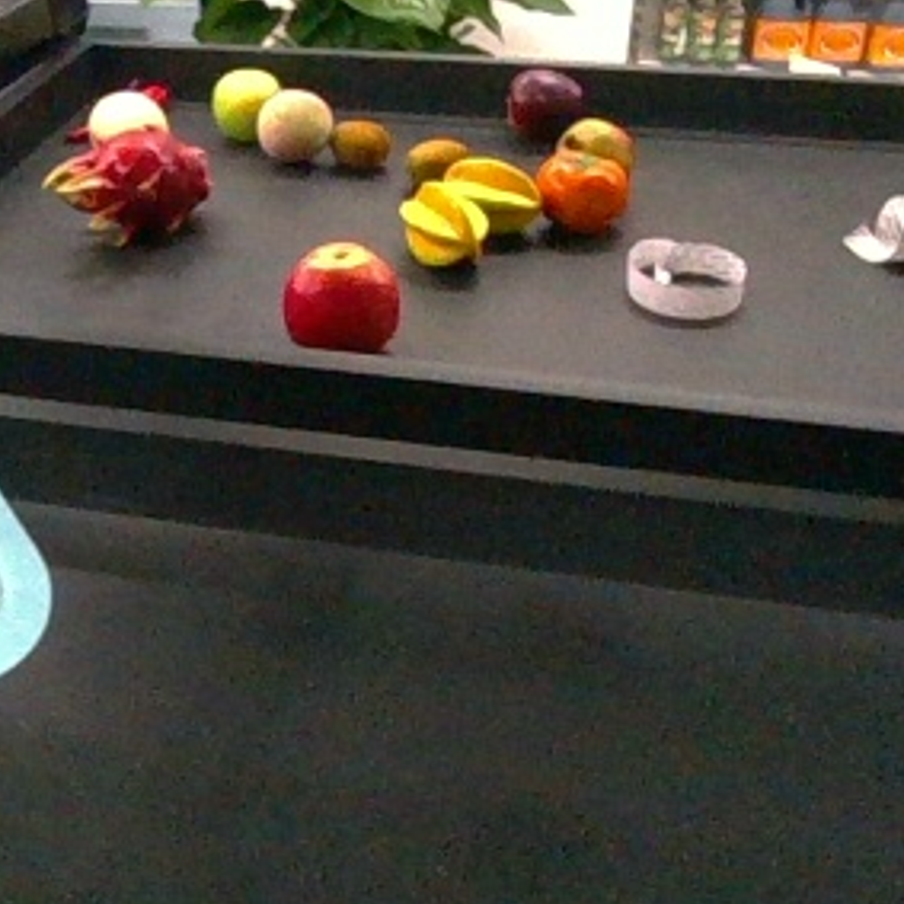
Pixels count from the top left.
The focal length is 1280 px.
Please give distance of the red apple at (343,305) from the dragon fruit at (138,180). Looks like 0.31 m.
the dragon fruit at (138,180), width Just about 0.10 m.
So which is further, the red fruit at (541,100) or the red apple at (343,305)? It's the red fruit.
